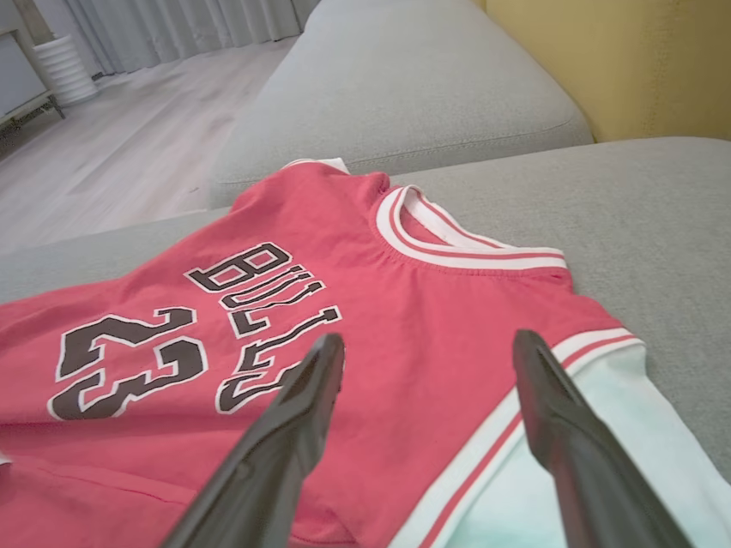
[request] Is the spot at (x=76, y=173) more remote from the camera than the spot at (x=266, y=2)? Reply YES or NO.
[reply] NO.
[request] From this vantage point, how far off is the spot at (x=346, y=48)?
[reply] 0.957 m.
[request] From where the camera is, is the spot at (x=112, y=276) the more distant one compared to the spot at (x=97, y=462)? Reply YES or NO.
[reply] YES.
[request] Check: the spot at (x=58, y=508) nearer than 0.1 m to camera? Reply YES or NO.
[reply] NO.
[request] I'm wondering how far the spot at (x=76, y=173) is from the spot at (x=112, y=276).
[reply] About 1.844 m apart.
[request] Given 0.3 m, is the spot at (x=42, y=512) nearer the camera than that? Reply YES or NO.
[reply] YES.
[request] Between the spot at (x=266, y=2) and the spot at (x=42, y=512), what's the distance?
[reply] ~3.777 m
